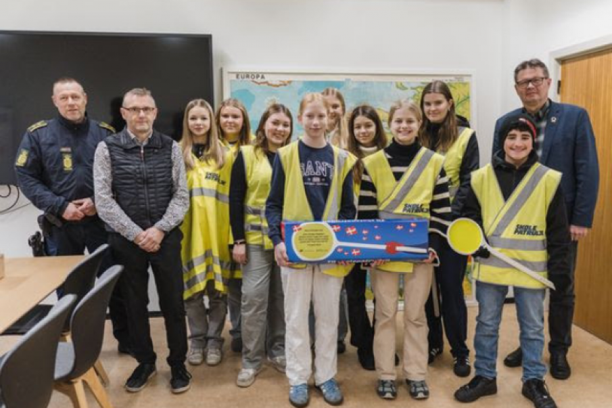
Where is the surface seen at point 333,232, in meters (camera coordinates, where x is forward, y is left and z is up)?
(2.12, -0.12, -0.13)

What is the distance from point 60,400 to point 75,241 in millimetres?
857

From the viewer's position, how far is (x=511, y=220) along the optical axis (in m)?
2.20

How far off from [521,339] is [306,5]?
8.78ft

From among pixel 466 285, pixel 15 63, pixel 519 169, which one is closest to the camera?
pixel 519 169

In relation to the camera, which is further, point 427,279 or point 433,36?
point 433,36

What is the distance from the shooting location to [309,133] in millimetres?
2219

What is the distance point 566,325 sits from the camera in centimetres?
256

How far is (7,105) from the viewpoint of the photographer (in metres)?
3.21

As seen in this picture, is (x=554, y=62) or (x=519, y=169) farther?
(x=554, y=62)

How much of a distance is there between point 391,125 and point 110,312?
200cm

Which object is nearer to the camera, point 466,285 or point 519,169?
point 519,169

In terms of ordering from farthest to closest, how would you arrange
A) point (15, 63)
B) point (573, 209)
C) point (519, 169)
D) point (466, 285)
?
point (466, 285), point (15, 63), point (573, 209), point (519, 169)

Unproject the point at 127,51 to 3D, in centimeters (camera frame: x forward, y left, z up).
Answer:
(328, 123, 105)

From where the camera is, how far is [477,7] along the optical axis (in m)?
3.70

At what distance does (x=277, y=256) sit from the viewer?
2215 mm

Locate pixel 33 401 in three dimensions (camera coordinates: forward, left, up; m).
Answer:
(1.36, 0.78, -0.56)

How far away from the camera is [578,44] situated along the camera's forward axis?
3162mm

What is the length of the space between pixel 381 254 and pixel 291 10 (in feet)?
7.24

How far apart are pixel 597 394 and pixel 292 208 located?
5.97 ft

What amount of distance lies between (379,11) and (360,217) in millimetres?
2014

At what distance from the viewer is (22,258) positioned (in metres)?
2.45

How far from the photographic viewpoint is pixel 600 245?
124 inches
